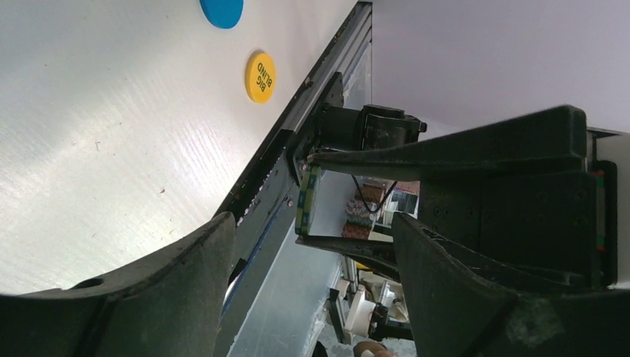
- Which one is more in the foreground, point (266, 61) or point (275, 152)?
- Point (266, 61)
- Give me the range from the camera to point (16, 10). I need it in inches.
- 5.8 in
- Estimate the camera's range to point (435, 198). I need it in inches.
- 7.6 in
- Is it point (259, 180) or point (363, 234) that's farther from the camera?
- Point (363, 234)
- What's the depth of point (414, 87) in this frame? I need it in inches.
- 29.9 in
